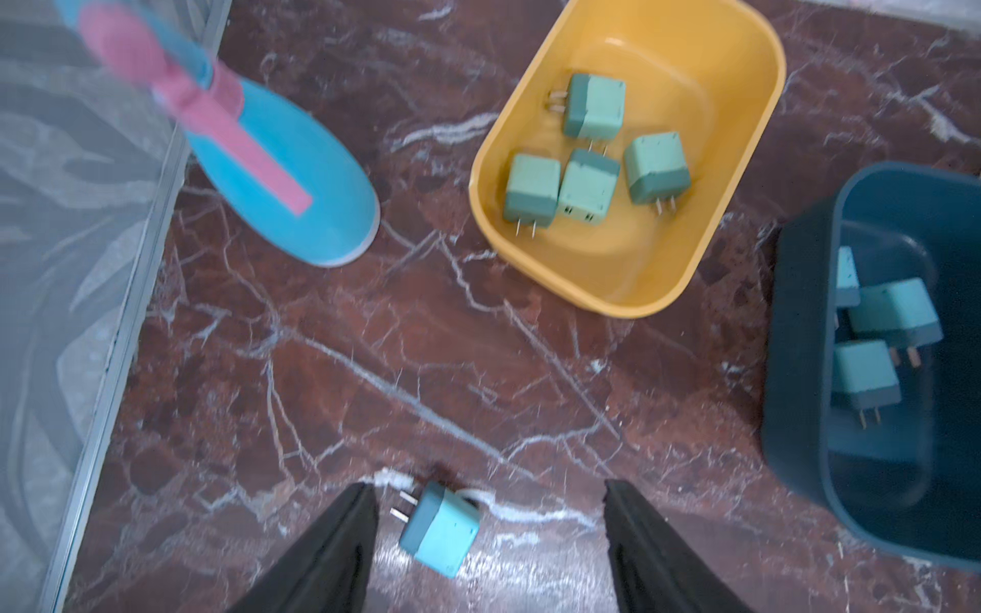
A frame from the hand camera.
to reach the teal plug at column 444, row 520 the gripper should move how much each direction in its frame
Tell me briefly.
Roughly 3.0 centimetres to the left, 14.7 centimetres down and 8.9 centimetres forward.
